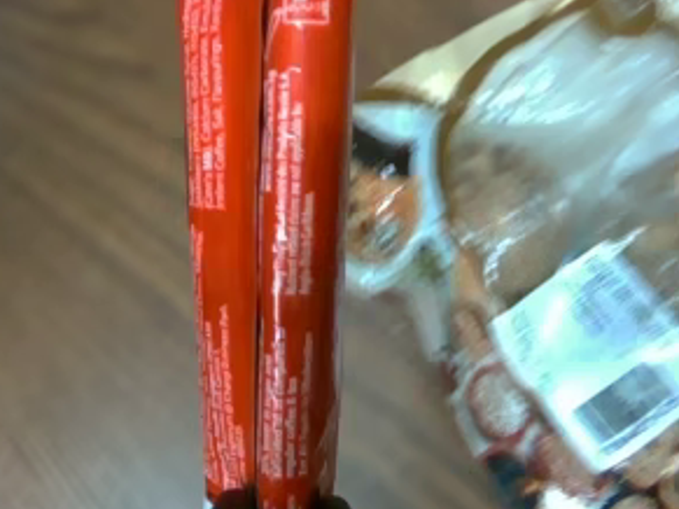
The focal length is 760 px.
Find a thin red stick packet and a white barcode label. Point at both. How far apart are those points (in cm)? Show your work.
Thin red stick packet: at (313, 220), depth ≈ 8.0 cm
White barcode label: at (610, 360), depth ≈ 19.3 cm
Difference across the image ≈ 8.5 cm
Depth difference = 19.3 − 8.0 = 11.3 cm
Straight-line distance = √(difference across the image² + depth difference²) = √(8.5² + 11.3²) = 14.1 cm
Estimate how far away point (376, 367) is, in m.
0.242
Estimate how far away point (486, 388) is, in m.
0.204
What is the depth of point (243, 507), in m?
0.086
